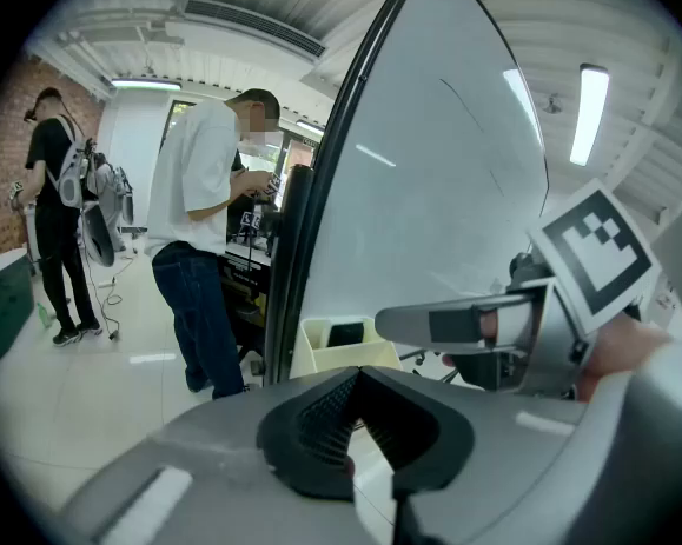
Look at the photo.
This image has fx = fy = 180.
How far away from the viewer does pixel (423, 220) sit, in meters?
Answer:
The depth is 0.240 meters.
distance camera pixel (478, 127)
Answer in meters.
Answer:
About 0.203 meters.
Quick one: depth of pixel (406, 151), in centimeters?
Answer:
The camera is 18.1 centimeters from pixel (406, 151).
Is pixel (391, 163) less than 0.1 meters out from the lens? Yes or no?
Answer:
No
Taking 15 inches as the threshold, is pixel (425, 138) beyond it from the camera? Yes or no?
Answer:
No
